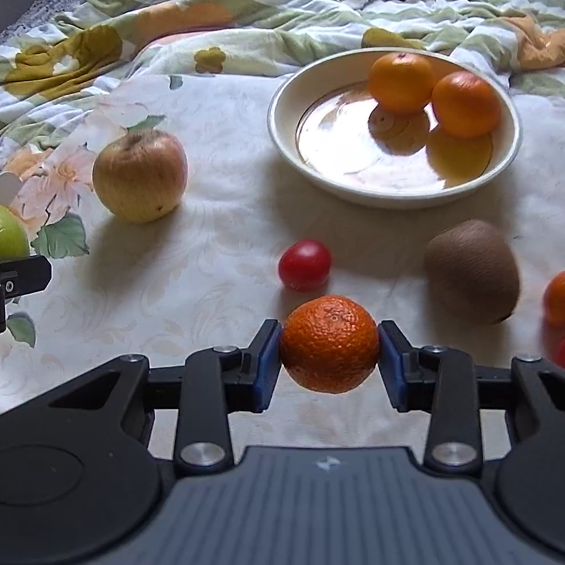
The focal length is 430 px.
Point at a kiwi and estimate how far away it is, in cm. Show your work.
Pixel: (471, 271)
Edge pixels: (433, 295), (514, 256)
Size in the image = √((514 - 433)² + (295 - 256)²) = 90 px
Physical size ≈ 5.1 cm
Depth = focal length × physical size / size in the image = 430 × 5.1 / 90 = 24.4 cm
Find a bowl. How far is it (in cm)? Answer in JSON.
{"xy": [392, 162], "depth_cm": 32.3}
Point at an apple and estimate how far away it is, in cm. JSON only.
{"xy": [140, 172], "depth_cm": 26.7}
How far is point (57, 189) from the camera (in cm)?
34.2
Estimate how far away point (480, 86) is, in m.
0.31
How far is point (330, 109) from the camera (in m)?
0.37
